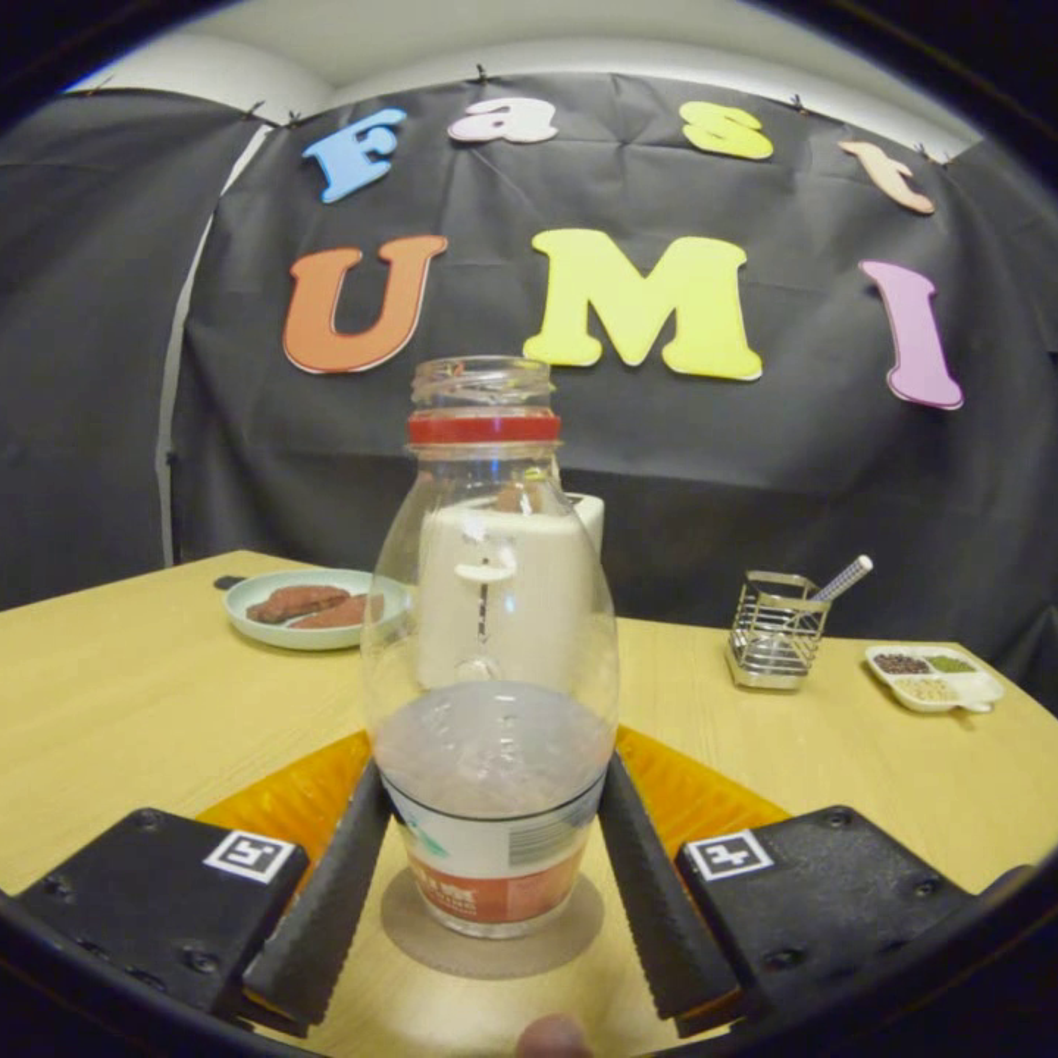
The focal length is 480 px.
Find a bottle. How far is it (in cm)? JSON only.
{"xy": [494, 663], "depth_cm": 8.9}
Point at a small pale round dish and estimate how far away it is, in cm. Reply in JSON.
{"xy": [284, 637], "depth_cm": 39.1}
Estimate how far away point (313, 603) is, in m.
0.496
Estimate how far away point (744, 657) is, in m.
0.370
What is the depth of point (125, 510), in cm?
81.5
